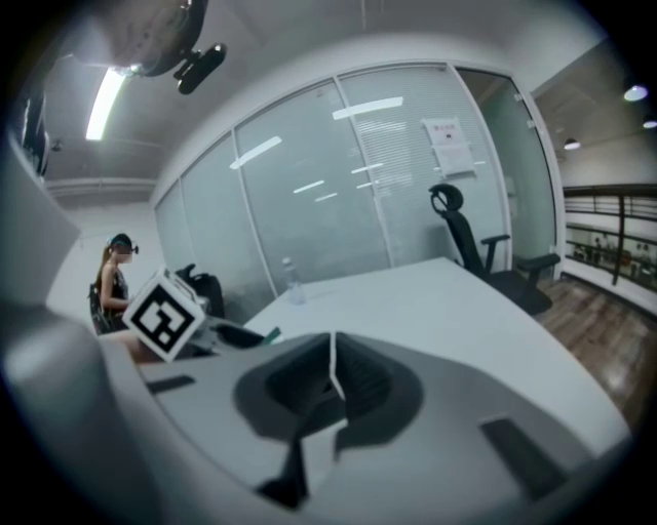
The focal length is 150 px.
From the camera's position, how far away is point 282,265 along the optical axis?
1342 mm

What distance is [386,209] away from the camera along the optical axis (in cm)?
105.7

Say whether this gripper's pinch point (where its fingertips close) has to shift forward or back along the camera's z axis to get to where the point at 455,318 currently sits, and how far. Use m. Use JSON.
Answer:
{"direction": "forward", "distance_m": 0.228}

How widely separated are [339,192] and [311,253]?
20.97 inches

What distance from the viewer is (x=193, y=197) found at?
1435 mm

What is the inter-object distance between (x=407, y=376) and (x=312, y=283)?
965 millimetres

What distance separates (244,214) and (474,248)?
5.588 feet

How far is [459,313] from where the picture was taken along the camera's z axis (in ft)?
1.131

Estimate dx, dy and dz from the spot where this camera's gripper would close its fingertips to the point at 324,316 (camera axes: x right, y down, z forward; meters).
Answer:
(-0.022, 0.166, 0.458)

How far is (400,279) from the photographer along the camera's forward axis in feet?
2.250

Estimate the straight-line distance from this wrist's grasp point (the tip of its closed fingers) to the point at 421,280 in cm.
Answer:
64.3

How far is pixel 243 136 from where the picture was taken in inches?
45.14

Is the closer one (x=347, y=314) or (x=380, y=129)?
(x=347, y=314)

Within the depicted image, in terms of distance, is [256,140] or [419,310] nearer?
[419,310]

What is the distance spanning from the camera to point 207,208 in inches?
55.51

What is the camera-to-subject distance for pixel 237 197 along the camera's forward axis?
50.97 inches

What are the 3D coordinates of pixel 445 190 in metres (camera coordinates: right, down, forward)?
(0.579, -0.355, 0.652)

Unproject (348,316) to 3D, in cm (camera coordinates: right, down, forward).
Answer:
(5.6, 20.3, 52.3)

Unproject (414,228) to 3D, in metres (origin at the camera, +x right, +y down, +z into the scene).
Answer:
(0.598, -0.226, 1.042)

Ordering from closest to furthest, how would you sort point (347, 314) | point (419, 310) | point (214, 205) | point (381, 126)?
point (419, 310) < point (347, 314) < point (381, 126) < point (214, 205)

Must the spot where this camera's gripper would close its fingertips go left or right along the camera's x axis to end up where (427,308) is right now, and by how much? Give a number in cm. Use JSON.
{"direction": "right", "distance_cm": 30.2}

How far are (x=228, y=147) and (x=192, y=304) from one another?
6.117 feet

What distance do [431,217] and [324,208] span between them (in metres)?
0.804

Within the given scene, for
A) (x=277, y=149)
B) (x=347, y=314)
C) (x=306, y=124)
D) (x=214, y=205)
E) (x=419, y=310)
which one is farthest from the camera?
(x=214, y=205)

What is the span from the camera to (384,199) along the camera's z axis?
1.043m

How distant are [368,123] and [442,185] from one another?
0.777 metres

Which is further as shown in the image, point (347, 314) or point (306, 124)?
point (306, 124)
